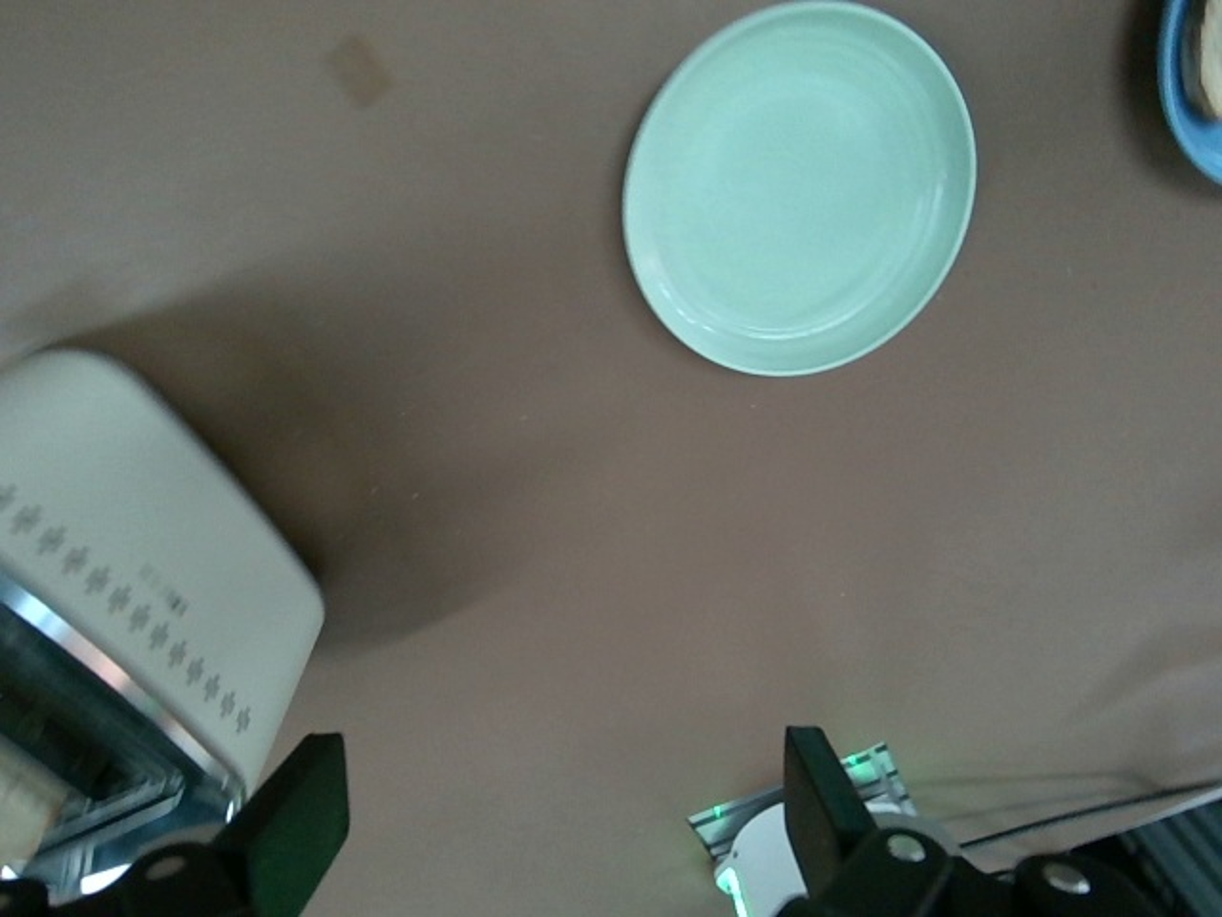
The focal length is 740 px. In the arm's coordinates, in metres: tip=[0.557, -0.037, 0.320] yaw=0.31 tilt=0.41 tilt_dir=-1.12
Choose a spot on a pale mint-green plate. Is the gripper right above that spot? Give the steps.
Pale mint-green plate: at (799, 186)
Spot straight below the gripper: (564, 311)
Offset right in the picture ≈ 0.139 m
Offset up in the picture ≈ 0.070 m
Picture right, in the arm's axes = (cos(yaw), sin(yaw)) = (cos(0.31), sin(0.31)) = (0.952, 0.305)
Picture up, in the arm's axes = (-sin(yaw), cos(yaw)) = (-0.305, 0.952)
Move = offset right × picture right + offset up × picture up = 0.139 × (0.952, 0.305) + 0.070 × (-0.305, 0.952) = (0.111, 0.109) m
Goal = tip + move = (0.557, -0.037) + (0.111, 0.109) = (0.668, 0.072) m
Distance to move = √(0.111² + 0.109²) = 0.156 m
Lined up (within 0.02 m)? 0.156 ≥ 0.02, so no
